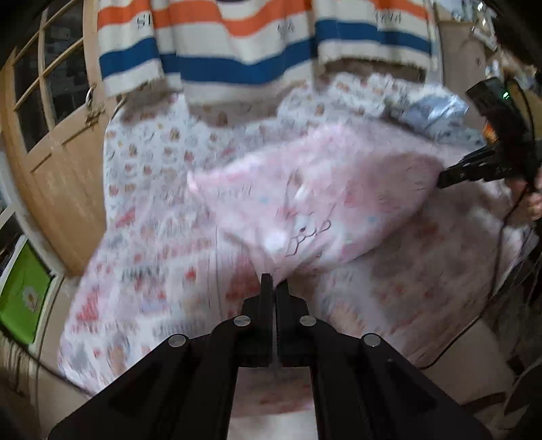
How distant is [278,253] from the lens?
153 millimetres

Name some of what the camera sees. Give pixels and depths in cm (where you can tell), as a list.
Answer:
- striped blanket (254,44)
- pink pants (305,203): 18.7 cm
- light blue folded cloth (430,112): 32.5 cm
- wooden door (51,135)
- patterned bedsheet (159,271): 17.0 cm

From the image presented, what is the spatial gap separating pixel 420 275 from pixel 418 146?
1.165 feet

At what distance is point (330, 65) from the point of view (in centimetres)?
49.2

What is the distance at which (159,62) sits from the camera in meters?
0.284

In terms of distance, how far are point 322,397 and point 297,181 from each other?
0.668 feet

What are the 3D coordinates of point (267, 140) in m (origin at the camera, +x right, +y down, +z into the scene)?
(-0.006, -0.182, 0.420)

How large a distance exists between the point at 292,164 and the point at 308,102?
12.86 inches

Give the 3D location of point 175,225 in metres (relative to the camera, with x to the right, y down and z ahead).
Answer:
(-0.110, 0.000, 0.224)

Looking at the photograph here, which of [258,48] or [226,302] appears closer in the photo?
[226,302]

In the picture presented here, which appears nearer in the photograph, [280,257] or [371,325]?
[371,325]

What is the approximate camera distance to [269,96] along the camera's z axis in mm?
395

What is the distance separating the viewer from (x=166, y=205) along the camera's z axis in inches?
10.59

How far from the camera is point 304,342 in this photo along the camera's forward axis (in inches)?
2.74

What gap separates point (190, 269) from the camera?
0.168 m

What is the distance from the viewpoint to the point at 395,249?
5.98 inches

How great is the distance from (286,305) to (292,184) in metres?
0.150
